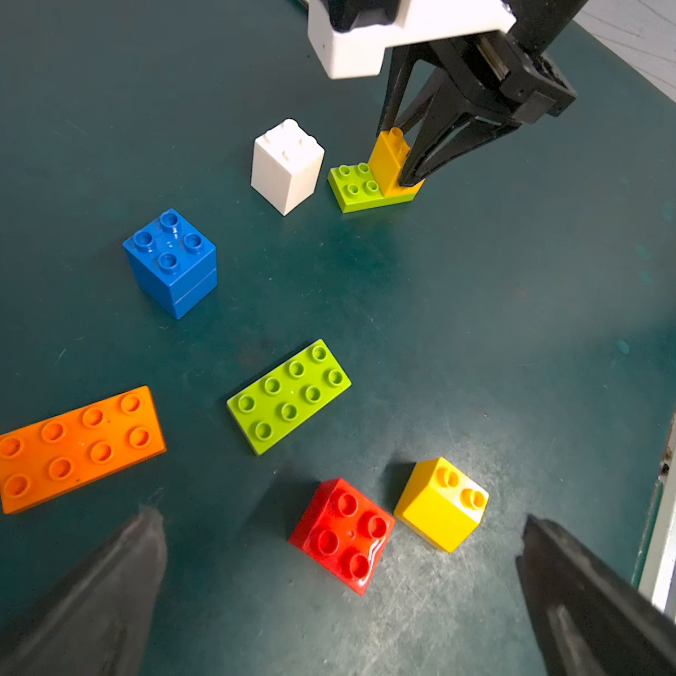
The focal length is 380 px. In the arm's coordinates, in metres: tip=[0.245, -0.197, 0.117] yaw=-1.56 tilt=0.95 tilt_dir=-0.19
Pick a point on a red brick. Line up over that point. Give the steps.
Red brick: pixel (344, 542)
Spot straight below the gripper: (295, 534)
Error right in the image ~ 0.019 m
Error up in the image ~ -0.003 m
Image right, in the arm's axes = (cos(yaw), sin(yaw)) = (cos(-1.56), sin(-1.56)) = (0.011, -1.000)
Image up, in the arm's axes = (-sin(yaw), cos(yaw)) = (1.000, 0.011)
Move = error right * image right + error up * image up = 0.019 * (0.011, -1.000) + (-0.003) * (1.000, 0.011) = (-0.003, -0.019) m
Target = tip + move = (0.245, -0.197) + (-0.003, -0.019) = (0.242, -0.216) m
Distance to move = sqrt((-0.003)**2 + (-0.019)**2) = 0.019 m
Lined up before moving (within 0.02 m)? 0.019 < 0.02, so yes
